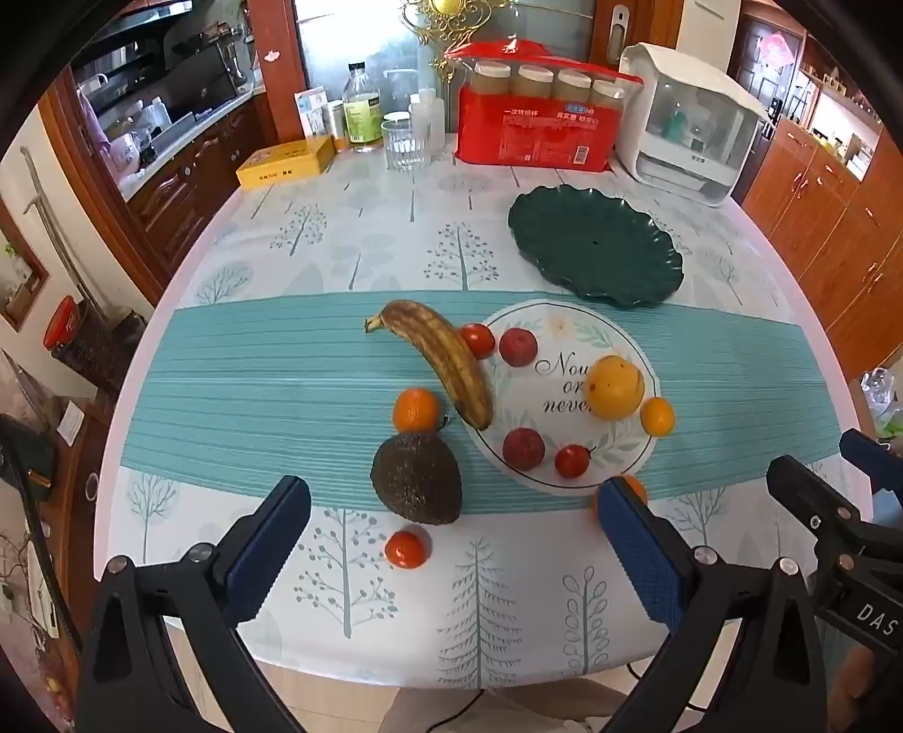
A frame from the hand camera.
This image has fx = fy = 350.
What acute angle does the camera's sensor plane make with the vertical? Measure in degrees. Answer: Approx. 59°.
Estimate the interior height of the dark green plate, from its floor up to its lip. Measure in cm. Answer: Approx. 1.7 cm.
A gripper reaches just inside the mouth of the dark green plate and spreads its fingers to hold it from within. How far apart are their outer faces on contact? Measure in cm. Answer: Approx. 21.9 cm.
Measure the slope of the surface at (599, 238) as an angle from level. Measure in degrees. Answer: Approx. 1°.
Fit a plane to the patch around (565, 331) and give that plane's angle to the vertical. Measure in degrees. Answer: Approx. 88°.
